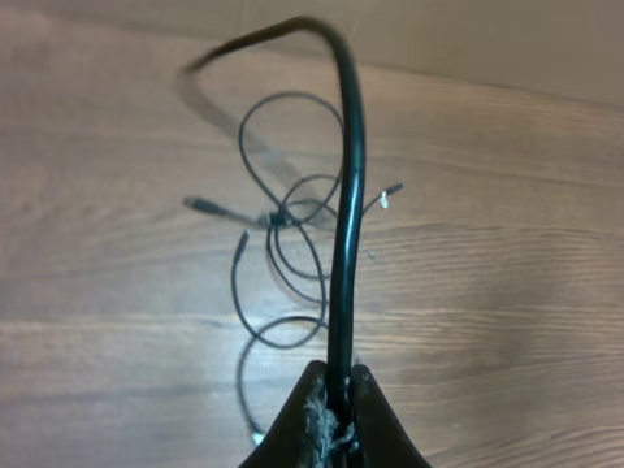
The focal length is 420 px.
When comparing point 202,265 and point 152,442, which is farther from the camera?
point 202,265

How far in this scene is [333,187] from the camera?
1.834 ft

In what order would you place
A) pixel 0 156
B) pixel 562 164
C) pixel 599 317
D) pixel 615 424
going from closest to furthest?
1. pixel 0 156
2. pixel 615 424
3. pixel 599 317
4. pixel 562 164

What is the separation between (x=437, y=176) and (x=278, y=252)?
0.264m

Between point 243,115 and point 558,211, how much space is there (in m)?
0.503

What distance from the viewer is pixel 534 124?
2.271ft

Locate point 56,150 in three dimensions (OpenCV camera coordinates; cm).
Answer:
(-28.4, -9.3, 49.1)

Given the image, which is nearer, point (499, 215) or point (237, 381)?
point (237, 381)

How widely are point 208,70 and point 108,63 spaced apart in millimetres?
119

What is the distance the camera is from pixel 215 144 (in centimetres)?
53.9

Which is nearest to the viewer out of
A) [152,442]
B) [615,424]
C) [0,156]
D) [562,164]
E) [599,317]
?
[152,442]

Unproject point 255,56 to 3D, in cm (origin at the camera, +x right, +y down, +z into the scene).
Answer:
(-7.8, -24.8, 59.6)

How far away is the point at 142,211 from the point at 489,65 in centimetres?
56.0

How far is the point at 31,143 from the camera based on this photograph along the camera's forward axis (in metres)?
0.487

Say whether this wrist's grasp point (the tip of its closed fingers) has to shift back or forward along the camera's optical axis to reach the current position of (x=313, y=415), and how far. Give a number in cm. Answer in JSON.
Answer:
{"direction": "back", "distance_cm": 2.7}

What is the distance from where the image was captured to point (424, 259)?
0.558 metres

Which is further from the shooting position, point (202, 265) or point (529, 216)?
point (529, 216)

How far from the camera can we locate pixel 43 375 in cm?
42.0

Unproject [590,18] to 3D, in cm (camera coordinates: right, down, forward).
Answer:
(39.8, -30.8, 56.9)

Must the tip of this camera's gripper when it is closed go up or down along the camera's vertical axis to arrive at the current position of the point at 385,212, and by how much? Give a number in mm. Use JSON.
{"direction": "up", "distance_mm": 63}

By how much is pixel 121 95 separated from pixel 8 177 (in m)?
0.153

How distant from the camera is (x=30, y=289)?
0.440m

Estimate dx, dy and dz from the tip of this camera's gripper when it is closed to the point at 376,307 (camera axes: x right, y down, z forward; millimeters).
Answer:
(74, 57, 426)

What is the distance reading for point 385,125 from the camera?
24.15 inches

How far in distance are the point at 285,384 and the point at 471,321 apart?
258 millimetres

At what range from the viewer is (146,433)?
0.424 metres

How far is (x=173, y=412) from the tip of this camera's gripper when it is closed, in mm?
397
